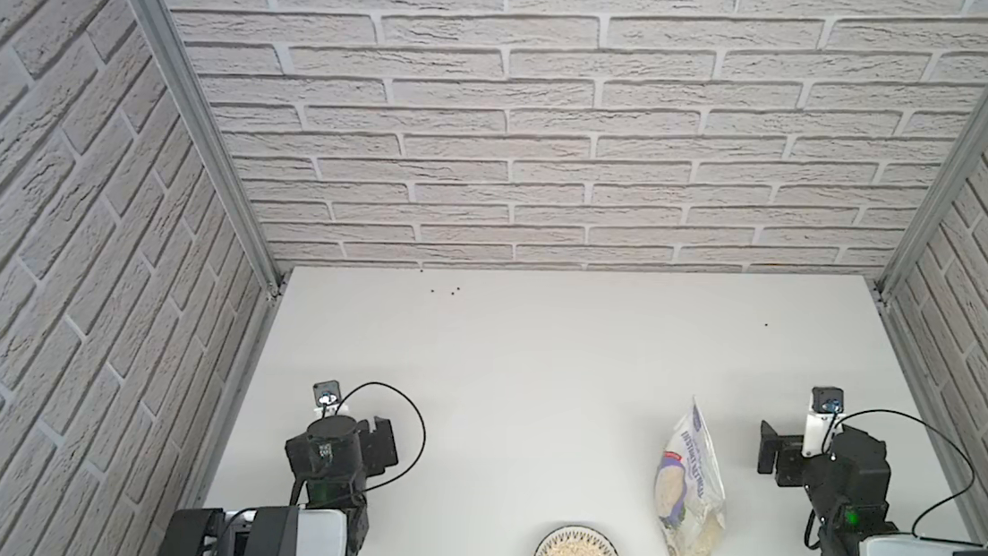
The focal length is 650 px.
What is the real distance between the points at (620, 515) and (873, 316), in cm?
62.4
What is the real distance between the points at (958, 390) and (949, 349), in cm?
7.3
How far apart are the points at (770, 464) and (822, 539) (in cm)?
16.1
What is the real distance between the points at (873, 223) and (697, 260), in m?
0.31
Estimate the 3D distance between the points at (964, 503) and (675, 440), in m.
0.48
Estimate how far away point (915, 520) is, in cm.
66.4
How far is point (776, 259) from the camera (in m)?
1.23
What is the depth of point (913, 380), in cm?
111.6
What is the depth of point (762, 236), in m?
1.19
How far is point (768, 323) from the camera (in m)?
1.17
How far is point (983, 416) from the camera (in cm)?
100.1
